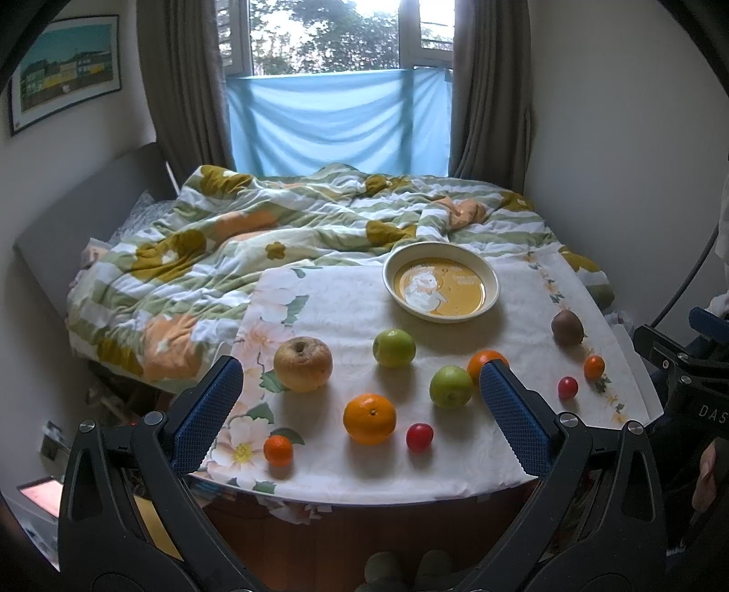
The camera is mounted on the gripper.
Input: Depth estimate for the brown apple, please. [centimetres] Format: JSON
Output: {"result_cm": 29.9}
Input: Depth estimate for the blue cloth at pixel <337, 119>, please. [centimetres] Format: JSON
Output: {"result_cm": 140.8}
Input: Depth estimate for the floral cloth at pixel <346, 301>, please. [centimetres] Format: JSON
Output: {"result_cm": 46.0}
